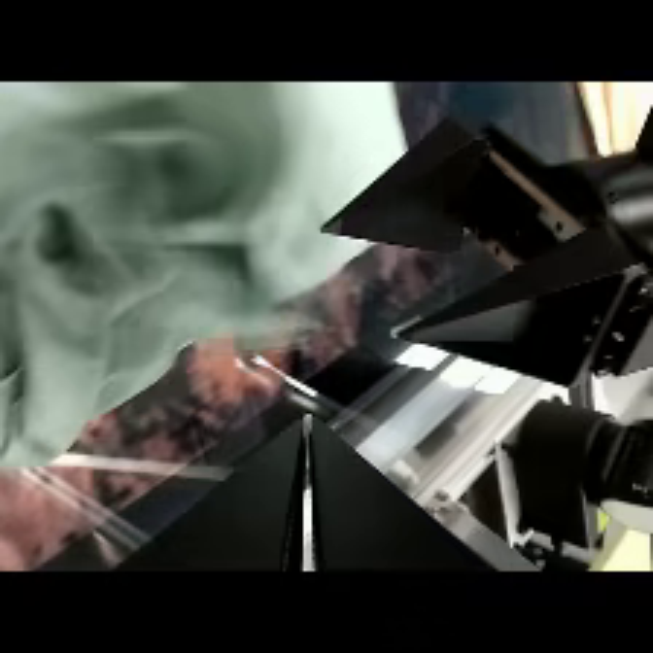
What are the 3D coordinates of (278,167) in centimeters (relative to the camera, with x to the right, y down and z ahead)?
(-1.7, -11.2, 46.0)

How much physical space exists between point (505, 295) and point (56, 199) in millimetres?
238

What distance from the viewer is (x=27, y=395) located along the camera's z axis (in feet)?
1.182

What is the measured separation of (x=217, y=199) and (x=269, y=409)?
0.525 feet

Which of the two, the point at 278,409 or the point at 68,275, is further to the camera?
the point at 278,409

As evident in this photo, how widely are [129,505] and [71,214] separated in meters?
0.185

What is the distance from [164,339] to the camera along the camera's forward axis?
0.418 m

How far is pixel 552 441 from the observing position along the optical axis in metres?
0.690

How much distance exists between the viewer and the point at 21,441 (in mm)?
361

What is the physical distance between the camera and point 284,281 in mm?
483

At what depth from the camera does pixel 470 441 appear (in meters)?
0.683

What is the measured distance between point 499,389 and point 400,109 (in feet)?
1.051

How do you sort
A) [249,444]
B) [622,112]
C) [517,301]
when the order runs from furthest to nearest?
[622,112], [249,444], [517,301]

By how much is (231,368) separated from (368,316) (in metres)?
0.142

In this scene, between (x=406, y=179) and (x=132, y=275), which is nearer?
(x=406, y=179)

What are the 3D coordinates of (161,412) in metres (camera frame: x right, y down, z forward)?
(-0.090, 0.047, 0.442)

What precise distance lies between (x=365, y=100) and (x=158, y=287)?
0.708 ft

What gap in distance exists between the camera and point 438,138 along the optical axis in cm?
27.5

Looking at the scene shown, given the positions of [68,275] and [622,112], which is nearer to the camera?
[68,275]

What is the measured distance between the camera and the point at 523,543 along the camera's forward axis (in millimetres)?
760

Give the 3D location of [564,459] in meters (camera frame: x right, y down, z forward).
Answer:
(0.251, 0.117, 0.677)

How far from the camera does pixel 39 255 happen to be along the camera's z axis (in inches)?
13.97

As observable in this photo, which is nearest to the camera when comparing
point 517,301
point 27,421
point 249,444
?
point 517,301
